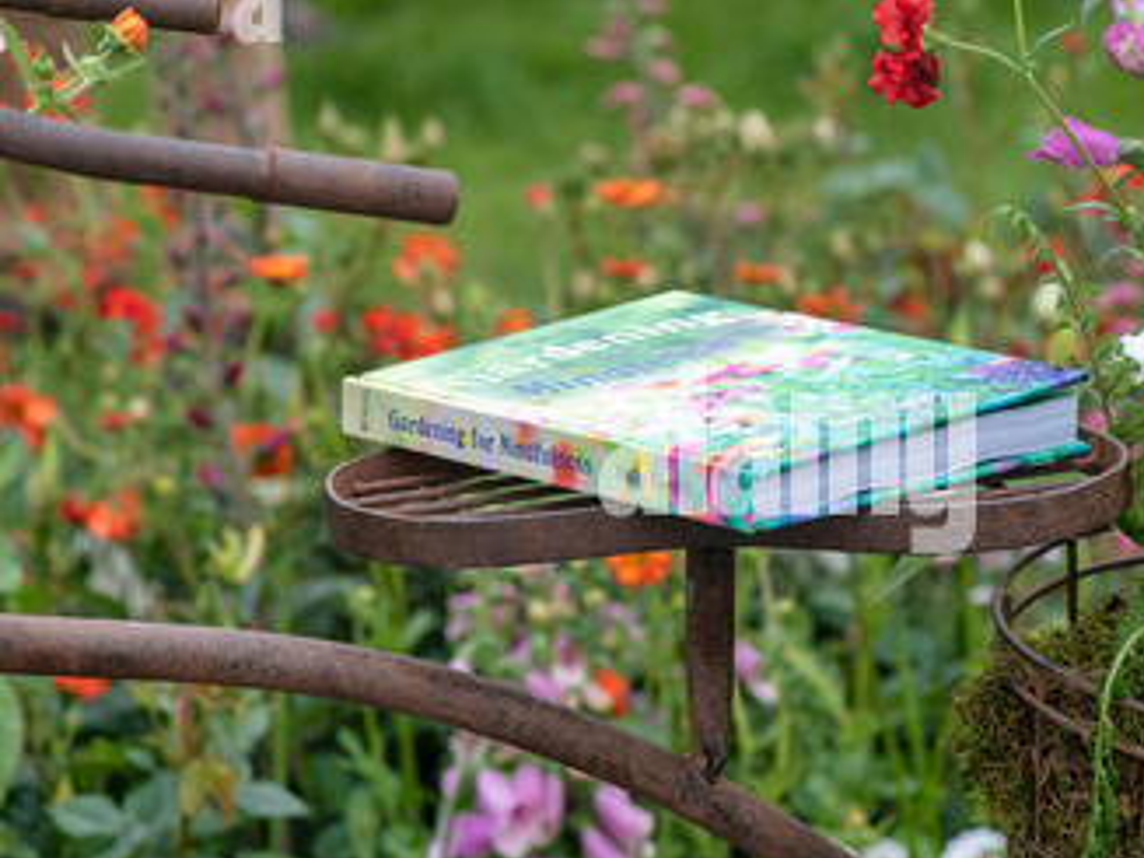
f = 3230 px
The actual distance between the book spine seen at (x=530, y=450) and the metal stand leg seen at (x=711, y=653) is close to 11 centimeters.
The estimated depth of the book spine from the camera is 110 centimeters.
Along the camera's viewing axis, the metal stand leg is 117 centimeters out.
The green book cover seen at (x=715, y=411) and point (x=620, y=502) are 5 centimeters apart.
